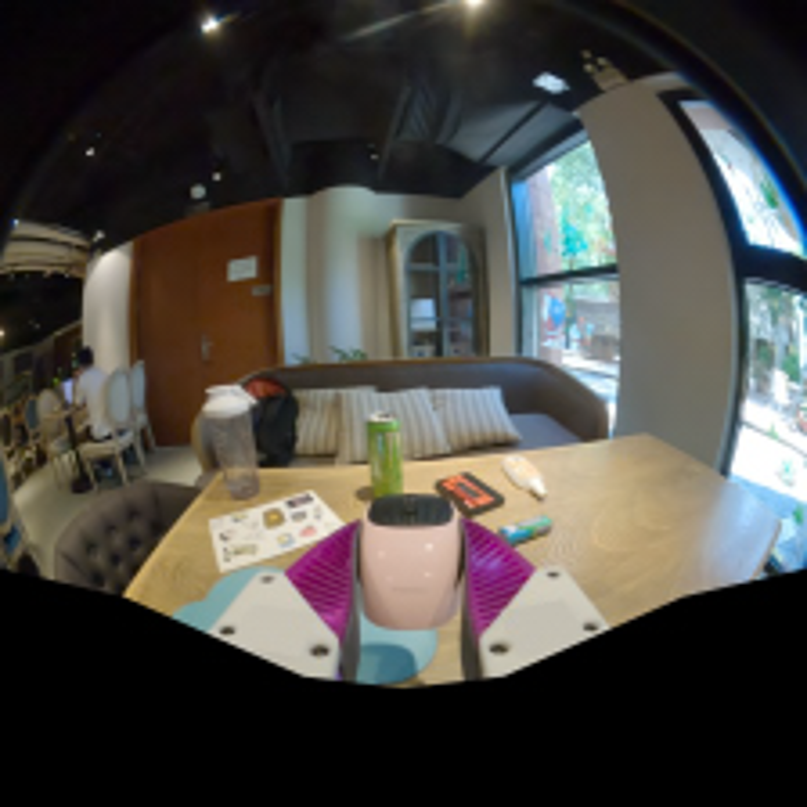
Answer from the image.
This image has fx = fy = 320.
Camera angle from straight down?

About 74 degrees

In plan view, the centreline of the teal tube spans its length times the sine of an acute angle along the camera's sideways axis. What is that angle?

About 74 degrees

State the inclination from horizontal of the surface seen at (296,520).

About 1 degree

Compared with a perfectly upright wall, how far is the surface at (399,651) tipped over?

About 89 degrees

